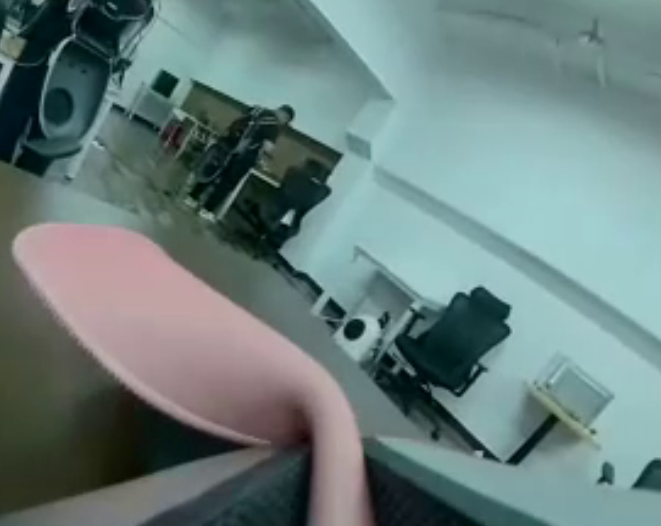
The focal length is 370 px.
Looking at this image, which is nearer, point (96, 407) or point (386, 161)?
point (96, 407)

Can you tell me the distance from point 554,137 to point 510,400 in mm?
2056

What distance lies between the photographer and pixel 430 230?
124.24 inches

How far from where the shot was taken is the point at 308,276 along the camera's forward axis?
3.775 metres

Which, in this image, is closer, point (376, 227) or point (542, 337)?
point (542, 337)

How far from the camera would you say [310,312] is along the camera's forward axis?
28.49 inches

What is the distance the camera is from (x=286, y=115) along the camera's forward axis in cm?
356.5

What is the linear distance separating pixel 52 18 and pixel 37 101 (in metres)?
0.349

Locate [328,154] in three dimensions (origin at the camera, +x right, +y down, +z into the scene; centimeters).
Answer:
(-2.3, -119.5, 394.1)

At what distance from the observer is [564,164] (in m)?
2.523

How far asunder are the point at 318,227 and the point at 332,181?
0.512 metres

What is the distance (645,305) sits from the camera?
6.771ft

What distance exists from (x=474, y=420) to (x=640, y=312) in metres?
1.408

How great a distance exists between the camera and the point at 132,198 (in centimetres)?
285.6

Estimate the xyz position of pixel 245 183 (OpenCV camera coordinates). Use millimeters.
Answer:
(-952, -886, 3986)

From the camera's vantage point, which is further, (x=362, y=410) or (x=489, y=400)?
(x=489, y=400)

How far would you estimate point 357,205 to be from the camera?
143.38 inches
